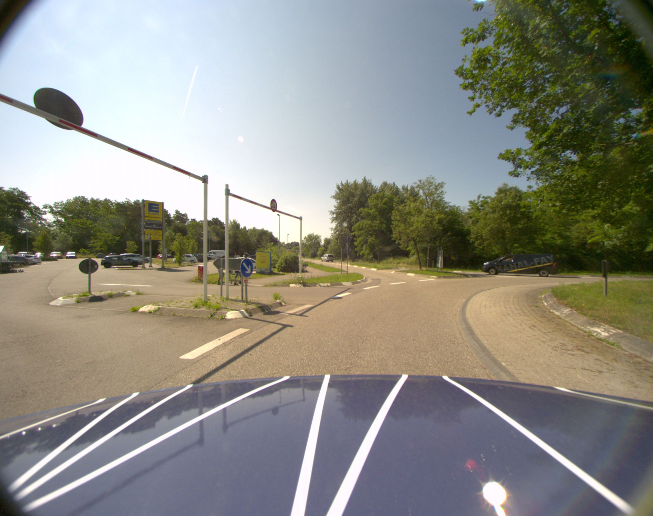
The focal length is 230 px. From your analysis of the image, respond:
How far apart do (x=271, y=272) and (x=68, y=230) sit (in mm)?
94236

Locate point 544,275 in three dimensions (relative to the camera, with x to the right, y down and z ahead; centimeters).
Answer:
(1694, 113, 1795)

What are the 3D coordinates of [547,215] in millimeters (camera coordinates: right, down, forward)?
(4836, -985, 5047)

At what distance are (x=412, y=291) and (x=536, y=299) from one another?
450 cm

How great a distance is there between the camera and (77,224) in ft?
248

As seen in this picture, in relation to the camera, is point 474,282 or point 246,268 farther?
point 474,282

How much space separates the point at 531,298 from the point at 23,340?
46.7ft

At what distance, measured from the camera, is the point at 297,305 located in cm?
814

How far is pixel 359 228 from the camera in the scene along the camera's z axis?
48429 mm

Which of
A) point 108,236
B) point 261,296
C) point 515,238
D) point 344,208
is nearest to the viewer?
point 261,296

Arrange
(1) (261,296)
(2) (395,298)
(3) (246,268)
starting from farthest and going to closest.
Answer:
(1) (261,296) → (2) (395,298) → (3) (246,268)

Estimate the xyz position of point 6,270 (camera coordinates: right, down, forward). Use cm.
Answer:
(-3165, 101, 2260)

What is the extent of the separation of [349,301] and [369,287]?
4.51 meters

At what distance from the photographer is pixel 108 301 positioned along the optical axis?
9.03 metres

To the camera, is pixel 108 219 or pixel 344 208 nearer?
pixel 344 208

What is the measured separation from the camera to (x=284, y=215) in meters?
11.5

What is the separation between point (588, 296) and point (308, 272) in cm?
2103

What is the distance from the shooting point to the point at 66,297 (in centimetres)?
991

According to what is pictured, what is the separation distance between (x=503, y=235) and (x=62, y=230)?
115819mm

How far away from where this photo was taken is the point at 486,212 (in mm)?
24648

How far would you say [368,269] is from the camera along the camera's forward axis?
28.0 meters

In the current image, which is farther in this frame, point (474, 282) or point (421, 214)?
point (421, 214)

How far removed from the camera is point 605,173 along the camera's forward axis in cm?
360
